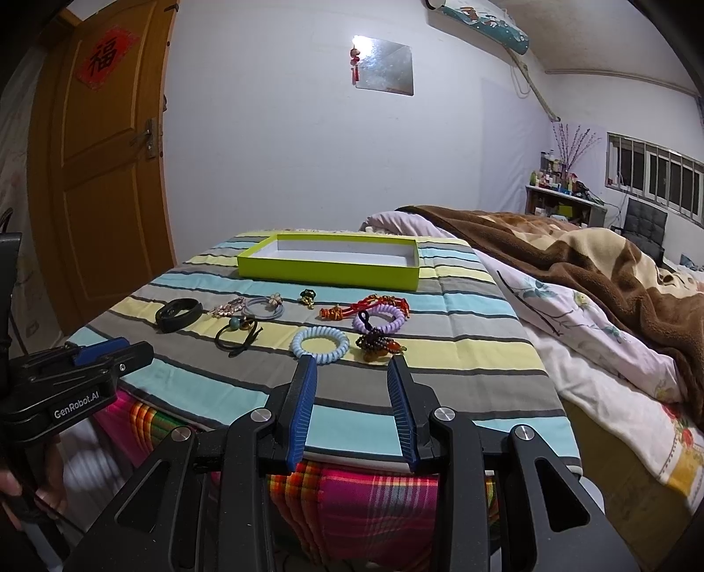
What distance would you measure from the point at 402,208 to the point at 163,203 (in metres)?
0.981

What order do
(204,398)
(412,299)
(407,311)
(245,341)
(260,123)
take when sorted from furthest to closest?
(260,123) → (412,299) → (407,311) → (245,341) → (204,398)

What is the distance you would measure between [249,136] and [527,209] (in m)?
2.327

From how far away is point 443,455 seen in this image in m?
0.063

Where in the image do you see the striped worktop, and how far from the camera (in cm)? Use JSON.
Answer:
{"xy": [462, 352], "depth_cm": 24.4}

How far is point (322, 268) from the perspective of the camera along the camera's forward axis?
0.374m

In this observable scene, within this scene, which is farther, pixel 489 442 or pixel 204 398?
pixel 204 398

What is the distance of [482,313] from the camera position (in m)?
0.305

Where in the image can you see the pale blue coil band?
(320, 346)

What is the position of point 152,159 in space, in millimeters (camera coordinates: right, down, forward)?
(-819, -564, 797)

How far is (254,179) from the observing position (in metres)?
1.301

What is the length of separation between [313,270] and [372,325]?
0.137 meters

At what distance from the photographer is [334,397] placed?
196 millimetres

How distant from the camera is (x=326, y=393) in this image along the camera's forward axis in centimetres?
20.1

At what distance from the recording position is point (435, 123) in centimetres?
145.9

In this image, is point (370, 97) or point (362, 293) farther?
point (370, 97)

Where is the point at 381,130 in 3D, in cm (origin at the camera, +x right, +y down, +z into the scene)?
(18.8, -98.3, 138.8)

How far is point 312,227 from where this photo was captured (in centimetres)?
152.1

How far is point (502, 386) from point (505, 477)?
16.5 cm
